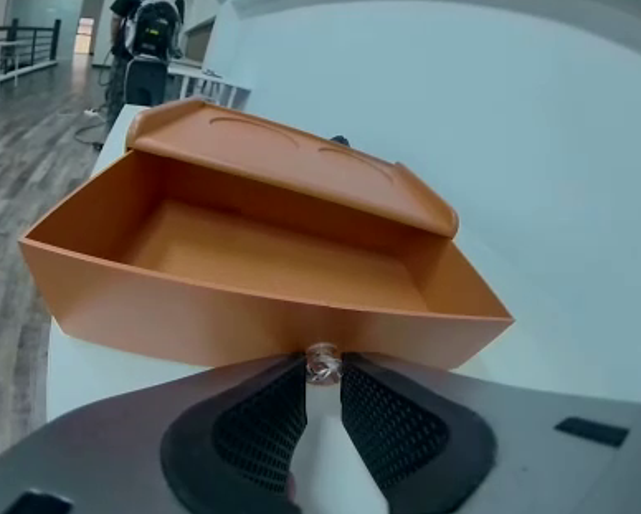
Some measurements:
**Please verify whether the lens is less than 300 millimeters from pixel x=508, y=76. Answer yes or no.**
no

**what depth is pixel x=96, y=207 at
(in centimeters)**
10.8 centimeters

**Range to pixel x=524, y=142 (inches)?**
17.6 inches

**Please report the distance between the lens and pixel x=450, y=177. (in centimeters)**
61.0 centimeters

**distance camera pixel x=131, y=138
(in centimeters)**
11.4 centimeters

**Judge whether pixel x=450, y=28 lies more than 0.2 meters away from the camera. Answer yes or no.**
yes

